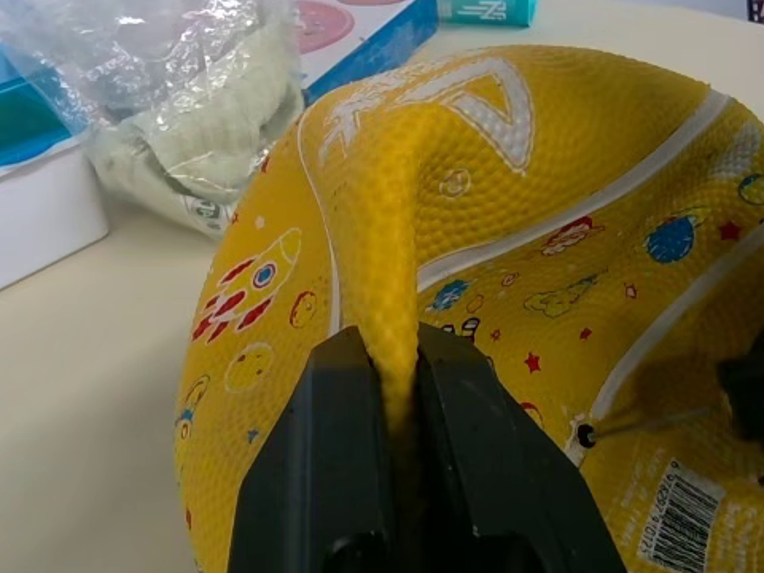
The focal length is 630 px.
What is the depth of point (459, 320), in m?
0.147
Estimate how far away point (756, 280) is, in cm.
16.1
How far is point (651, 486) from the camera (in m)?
0.168
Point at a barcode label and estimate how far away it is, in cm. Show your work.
Pixel: (677, 532)
Edge pixels: (651, 508), (710, 527)
Span in pixels = √((710 - 651)² + (527 - 508)²) = 62 px
Actual span ≈ 1.6 cm
Depth = focal length · actual span / span in pixels = 630 · 1.6 / 62 = 16.3 cm
